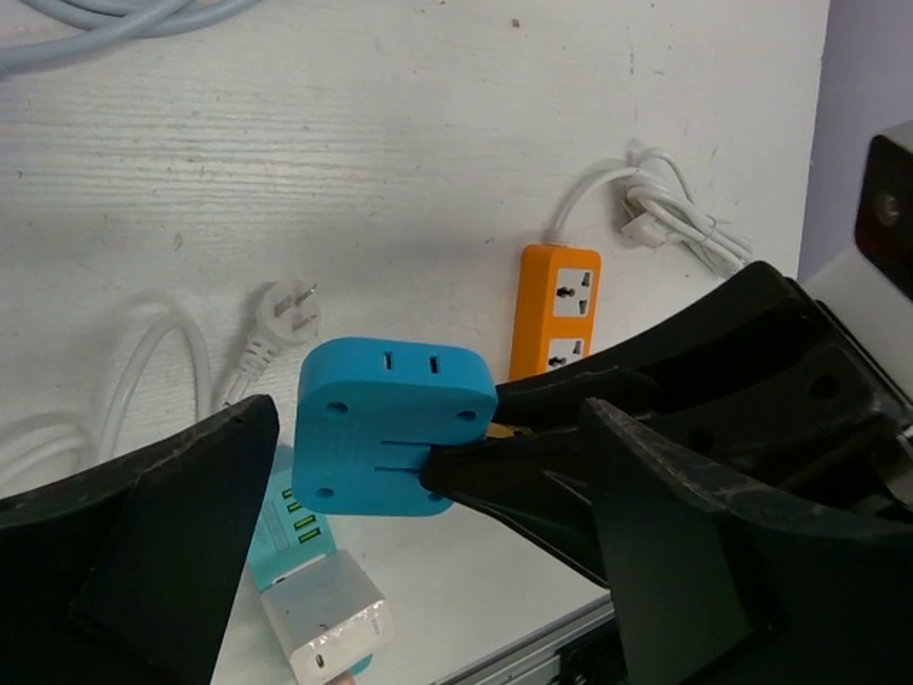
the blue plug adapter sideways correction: left: 9 mm
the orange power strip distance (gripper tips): 259 mm
